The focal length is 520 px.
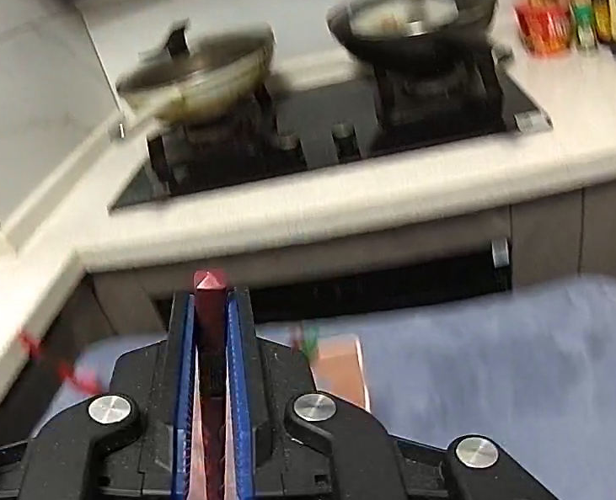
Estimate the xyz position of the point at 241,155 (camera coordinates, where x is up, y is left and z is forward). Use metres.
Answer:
(0.170, 0.118, 0.923)

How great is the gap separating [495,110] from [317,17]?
52.0cm

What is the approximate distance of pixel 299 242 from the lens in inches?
29.84

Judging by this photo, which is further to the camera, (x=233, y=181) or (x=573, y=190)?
(x=233, y=181)

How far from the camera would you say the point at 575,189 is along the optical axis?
690mm

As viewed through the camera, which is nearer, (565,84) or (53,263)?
(53,263)

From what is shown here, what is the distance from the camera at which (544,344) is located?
0.50m

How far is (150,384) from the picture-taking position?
89 millimetres

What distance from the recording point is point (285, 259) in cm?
78.4

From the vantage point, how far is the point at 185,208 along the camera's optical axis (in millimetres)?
816

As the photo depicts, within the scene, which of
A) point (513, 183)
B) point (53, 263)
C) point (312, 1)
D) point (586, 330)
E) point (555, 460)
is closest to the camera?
point (555, 460)

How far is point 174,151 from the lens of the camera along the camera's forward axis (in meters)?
0.98

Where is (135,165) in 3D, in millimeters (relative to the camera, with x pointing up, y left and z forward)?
(174, 359, 1040)

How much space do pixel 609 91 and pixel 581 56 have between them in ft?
0.63

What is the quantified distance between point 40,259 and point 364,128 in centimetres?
59.9

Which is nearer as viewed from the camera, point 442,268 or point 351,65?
point 442,268

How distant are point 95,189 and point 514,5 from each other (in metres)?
0.96

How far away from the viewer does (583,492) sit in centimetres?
35.9

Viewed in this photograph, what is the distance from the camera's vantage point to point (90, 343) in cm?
82.0

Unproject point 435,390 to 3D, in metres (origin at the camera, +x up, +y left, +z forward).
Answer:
(-0.140, -0.128, 0.494)

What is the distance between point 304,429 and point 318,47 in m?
1.19

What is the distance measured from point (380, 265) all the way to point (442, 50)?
361 mm

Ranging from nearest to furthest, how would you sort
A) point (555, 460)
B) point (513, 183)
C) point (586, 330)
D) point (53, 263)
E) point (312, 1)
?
point (555, 460) < point (586, 330) < point (513, 183) < point (53, 263) < point (312, 1)
